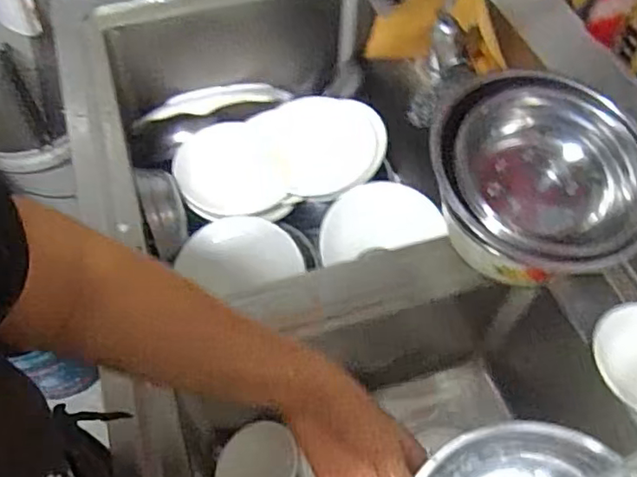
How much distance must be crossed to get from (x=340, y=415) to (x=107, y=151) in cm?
52.1

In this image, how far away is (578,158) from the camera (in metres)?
0.59

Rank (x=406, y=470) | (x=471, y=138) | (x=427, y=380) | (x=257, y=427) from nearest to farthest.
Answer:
1. (x=406, y=470)
2. (x=471, y=138)
3. (x=257, y=427)
4. (x=427, y=380)

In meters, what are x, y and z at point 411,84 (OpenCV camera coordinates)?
(0.131, -0.220, 0.846)

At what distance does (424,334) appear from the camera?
77.9cm

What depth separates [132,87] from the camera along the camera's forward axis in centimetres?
96.3

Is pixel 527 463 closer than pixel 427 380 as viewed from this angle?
Yes

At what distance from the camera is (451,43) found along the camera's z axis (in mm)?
778

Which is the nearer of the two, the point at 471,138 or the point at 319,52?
the point at 471,138

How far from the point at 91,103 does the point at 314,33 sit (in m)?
0.40

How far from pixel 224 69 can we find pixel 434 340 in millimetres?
568

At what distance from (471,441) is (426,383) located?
1.283 ft

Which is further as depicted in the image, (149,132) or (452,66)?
(149,132)

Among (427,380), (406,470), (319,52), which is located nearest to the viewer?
(406,470)

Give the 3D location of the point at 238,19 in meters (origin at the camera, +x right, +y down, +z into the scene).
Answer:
(-0.127, -0.345, 0.931)

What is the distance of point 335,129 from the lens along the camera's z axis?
901 mm

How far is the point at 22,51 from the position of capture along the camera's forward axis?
1.36 meters

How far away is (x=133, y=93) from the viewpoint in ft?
3.19

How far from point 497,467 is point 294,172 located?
0.58 meters

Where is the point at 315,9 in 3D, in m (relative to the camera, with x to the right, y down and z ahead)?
(-0.007, -0.367, 0.951)

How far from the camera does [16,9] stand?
3.911 ft

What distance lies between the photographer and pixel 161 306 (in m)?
0.38

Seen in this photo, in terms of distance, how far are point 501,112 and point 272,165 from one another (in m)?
0.40
